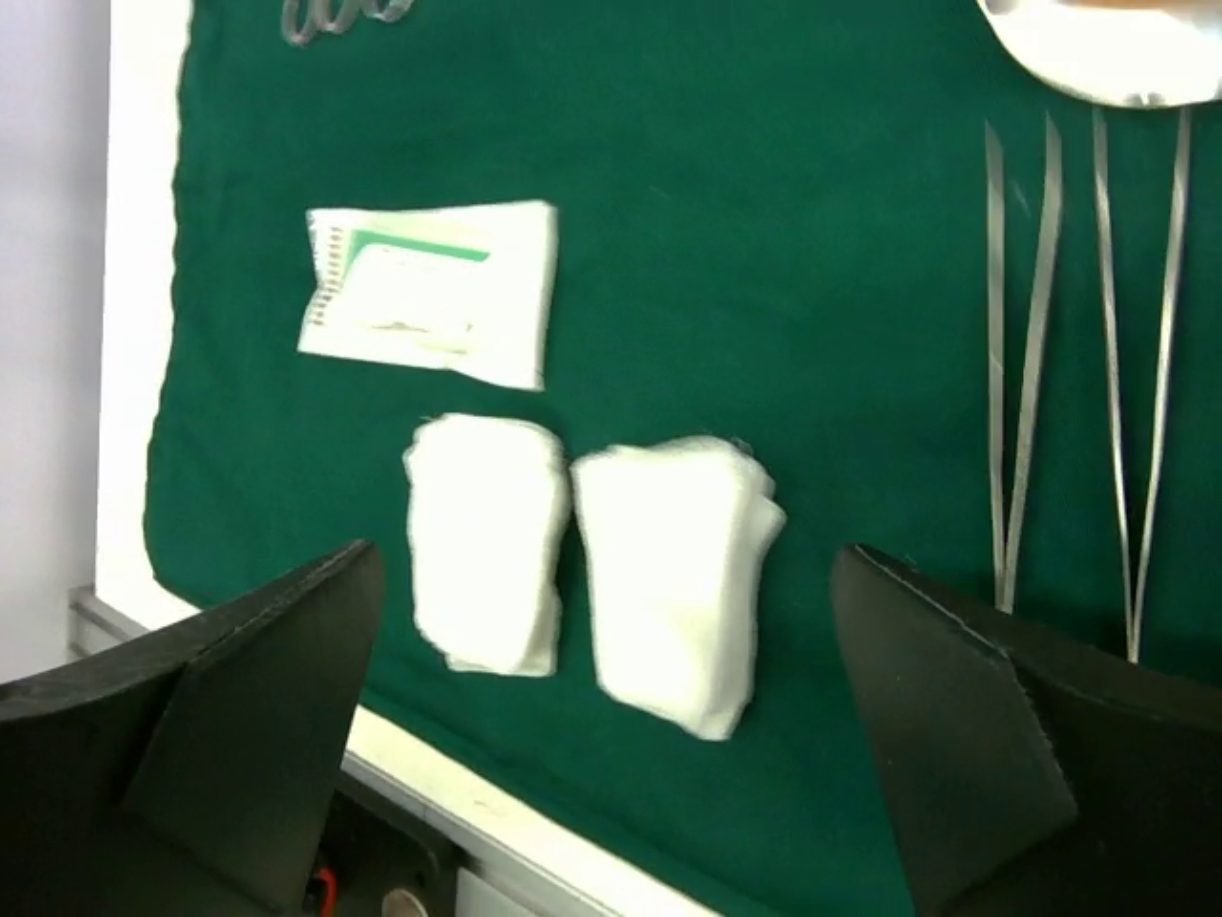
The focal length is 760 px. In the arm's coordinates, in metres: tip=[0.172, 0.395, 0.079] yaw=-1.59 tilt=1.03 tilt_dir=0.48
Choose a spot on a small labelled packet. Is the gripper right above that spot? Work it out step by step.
Small labelled packet: at (430, 283)
Going straight down, the gripper lands at: (722, 527)
Gap right in the image ≈ -0.123 m
Gap up in the image ≈ 0.078 m
Image right, in the arm's axes = (cos(yaw), sin(yaw)) = (cos(-1.59), sin(-1.59)) = (-0.019, -1.000)
Image up, in the arm's axes = (-sin(yaw), cos(yaw)) = (1.000, -0.019)
Move = gap right · image right + gap up · image up = -0.123 · (-0.019, -1.000) + 0.078 · (1.000, -0.019) = (0.080, 0.122) m
New position = tip + move = (0.172, 0.395) + (0.080, 0.122) = (0.252, 0.517) m
Distance to move = √(0.080² + 0.122²) = 0.146 m
Lined up (within 0.02 m)? 0.146 ≥ 0.02, so no
